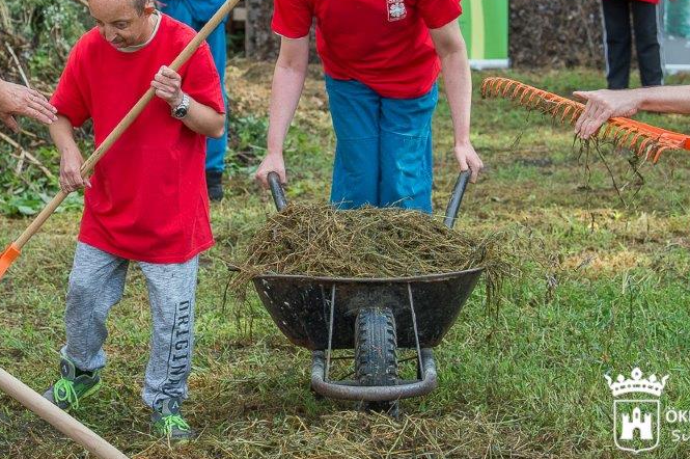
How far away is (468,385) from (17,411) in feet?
5.22

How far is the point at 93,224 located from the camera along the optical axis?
4306 millimetres

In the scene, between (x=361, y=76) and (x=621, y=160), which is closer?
(x=361, y=76)

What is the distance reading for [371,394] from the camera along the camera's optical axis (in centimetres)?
381

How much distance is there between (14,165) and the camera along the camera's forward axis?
7738 millimetres

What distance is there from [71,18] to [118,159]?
458cm

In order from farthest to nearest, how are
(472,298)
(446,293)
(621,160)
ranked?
(621,160), (472,298), (446,293)

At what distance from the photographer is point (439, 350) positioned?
5174 millimetres

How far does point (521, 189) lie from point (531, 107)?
3781 millimetres

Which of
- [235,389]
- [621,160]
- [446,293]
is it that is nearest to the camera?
[446,293]

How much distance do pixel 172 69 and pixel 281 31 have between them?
92 cm

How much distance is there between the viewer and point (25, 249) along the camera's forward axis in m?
6.65

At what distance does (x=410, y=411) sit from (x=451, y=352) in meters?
0.71

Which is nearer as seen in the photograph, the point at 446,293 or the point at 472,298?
the point at 446,293

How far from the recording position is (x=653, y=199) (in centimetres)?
740

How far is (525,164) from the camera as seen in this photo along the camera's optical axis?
27.8 ft

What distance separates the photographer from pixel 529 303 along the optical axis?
18.9 ft

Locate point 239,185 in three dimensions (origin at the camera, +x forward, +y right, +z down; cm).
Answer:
(800, -64, -26)

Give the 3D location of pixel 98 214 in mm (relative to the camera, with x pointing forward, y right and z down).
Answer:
(4274, -798, -47)

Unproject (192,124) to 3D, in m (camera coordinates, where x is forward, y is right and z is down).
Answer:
(4.13, -0.48, -0.33)

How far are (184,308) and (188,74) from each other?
0.75 m

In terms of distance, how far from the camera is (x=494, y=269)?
166 inches

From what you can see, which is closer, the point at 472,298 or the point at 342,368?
the point at 342,368
